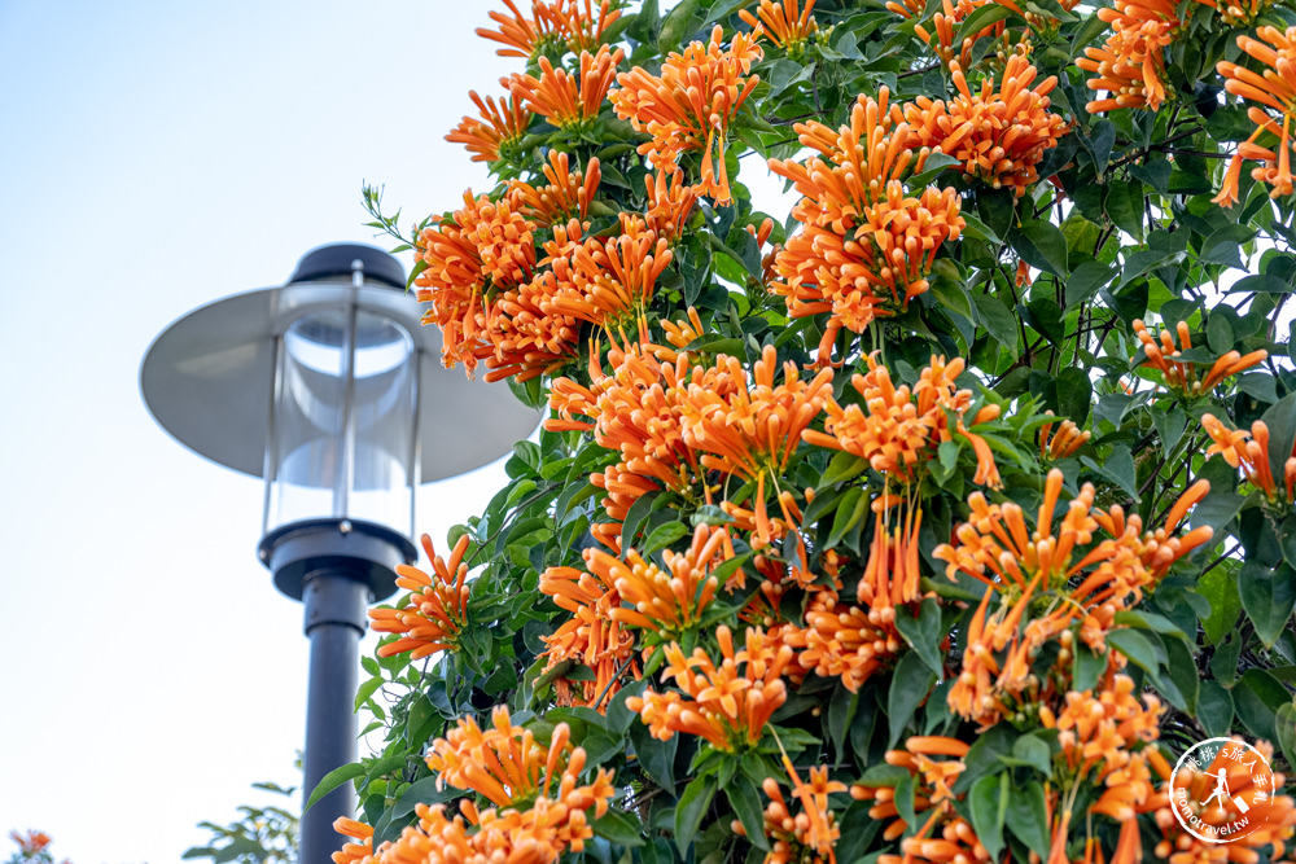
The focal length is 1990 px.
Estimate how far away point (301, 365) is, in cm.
259.5
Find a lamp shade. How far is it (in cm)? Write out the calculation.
Location: (327, 391)
Opposite edges: (148, 352), (533, 430)
Size in the image = sqrt((533 - 148)^2 + (430 - 352)^2) = 393 px
True size ≈ 51.2 cm
Depth = focal length * true size / size in the image = 1990 * 51.2 / 393 = 259.3 cm
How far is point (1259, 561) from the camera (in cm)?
119.9
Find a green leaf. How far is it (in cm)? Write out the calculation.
Location: (906, 693)
Opposite edges: (889, 748), (916, 652)
Size in the image = sqrt((916 - 889)^2 + (748 - 652)^2) = 100 px
True size ≈ 5.7 cm
Depth = focal length * true size / size in the image = 1990 * 5.7 / 100 = 113.4 cm
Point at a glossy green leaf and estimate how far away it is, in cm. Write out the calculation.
Location: (692, 810)
Opposite edges: (679, 852), (708, 775)
Size in the image = sqrt((708 - 679)^2 + (852 - 775)^2) = 82 px
True size ≈ 4.8 cm
Depth = focal length * true size / size in the image = 1990 * 4.8 / 82 = 116.5 cm
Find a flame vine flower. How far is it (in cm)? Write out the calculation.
Location: (1049, 587)
Opposite edges: (950, 688), (1204, 481)
Size in the image = sqrt((1204 - 950)^2 + (688 - 481)^2) = 328 px
True size ≈ 18.1 cm
Depth = focal length * true size / size in the image = 1990 * 18.1 / 328 = 109.8 cm
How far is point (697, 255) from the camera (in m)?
1.430
